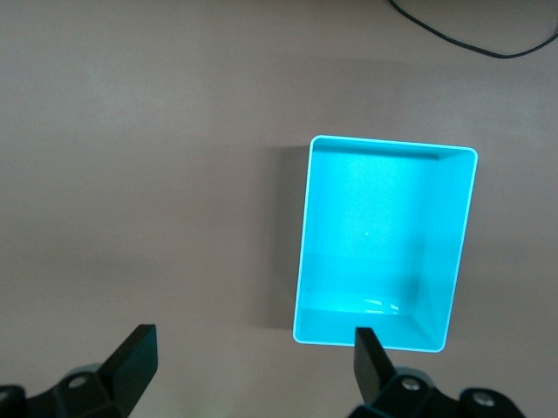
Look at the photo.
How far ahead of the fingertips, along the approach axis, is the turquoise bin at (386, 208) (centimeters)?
Close to 40.1 centimeters.
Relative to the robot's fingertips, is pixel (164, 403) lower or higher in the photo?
In the photo, pixel (164, 403) appears lower than the robot's fingertips.
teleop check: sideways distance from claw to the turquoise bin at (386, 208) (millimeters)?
From here, 190 millimeters to the right.
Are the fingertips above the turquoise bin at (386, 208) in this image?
No.
